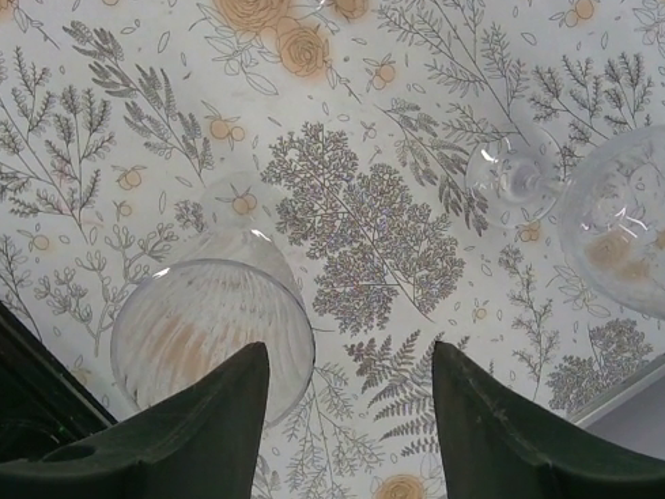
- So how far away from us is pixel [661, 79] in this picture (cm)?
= 34.9
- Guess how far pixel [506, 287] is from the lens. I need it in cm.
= 37.3
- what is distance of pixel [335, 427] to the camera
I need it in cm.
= 38.5
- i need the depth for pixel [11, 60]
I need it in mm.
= 308
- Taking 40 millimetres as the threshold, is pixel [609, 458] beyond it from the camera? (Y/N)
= Y
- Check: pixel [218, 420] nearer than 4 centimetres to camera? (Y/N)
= N
